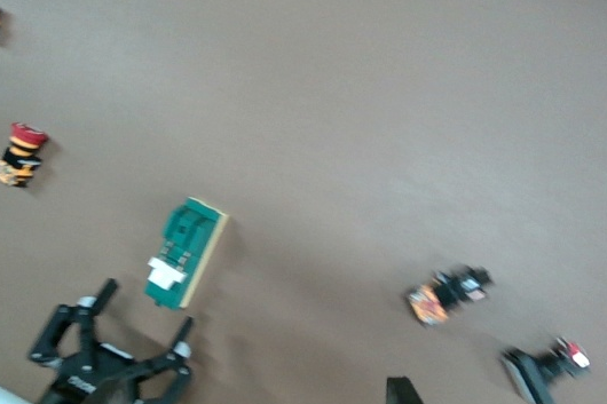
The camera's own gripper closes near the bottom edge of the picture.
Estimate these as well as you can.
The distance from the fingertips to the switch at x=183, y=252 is 32.8 cm.
